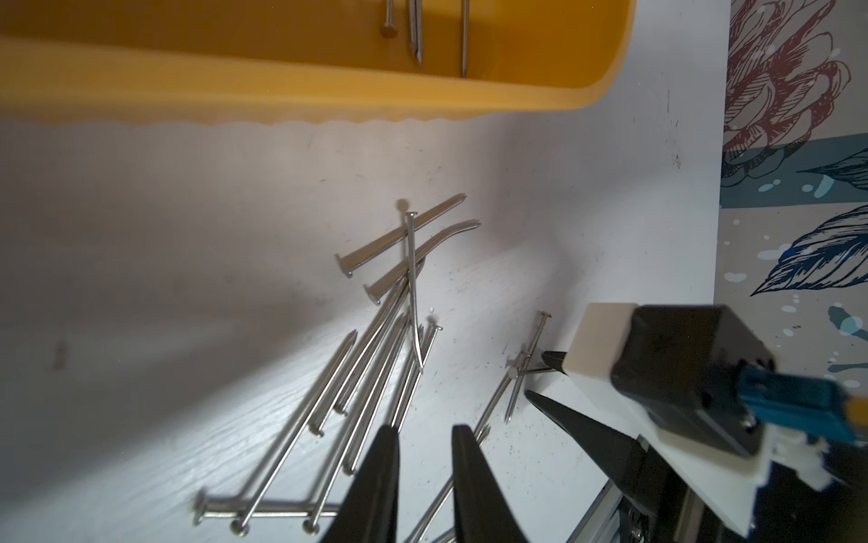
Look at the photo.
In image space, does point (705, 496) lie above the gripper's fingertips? No.
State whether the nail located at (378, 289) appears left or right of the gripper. Hmm, left.
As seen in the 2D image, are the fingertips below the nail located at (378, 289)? Yes.
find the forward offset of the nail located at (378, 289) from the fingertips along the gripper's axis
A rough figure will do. 5 centimetres in the pointing direction.
